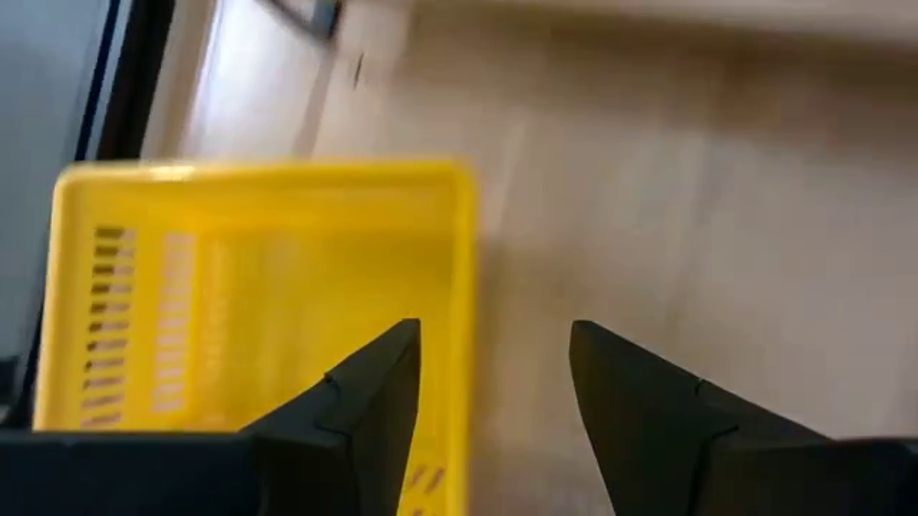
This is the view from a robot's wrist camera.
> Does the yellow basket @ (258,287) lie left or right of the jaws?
Left.
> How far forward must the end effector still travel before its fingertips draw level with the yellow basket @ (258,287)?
Approximately 88 mm.
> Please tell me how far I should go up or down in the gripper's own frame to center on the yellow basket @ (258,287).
Down 24 mm.
